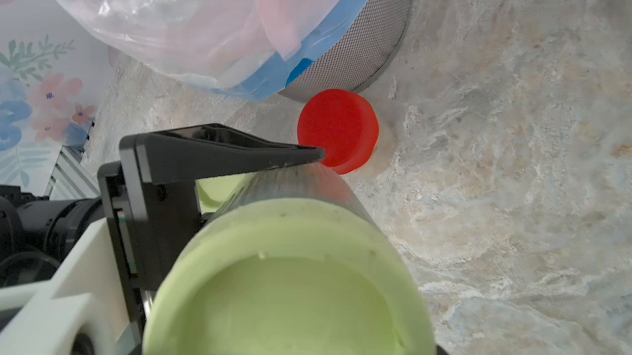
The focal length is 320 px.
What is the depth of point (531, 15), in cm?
32.6
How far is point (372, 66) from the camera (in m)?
0.36
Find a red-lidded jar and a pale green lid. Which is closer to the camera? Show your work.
Red-lidded jar: pixel (337, 130), depth ≈ 28.0 cm
Pale green lid: pixel (288, 337), depth ≈ 8.8 cm
Depths: 8.8 < 28.0
Answer: pale green lid
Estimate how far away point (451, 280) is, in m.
0.35
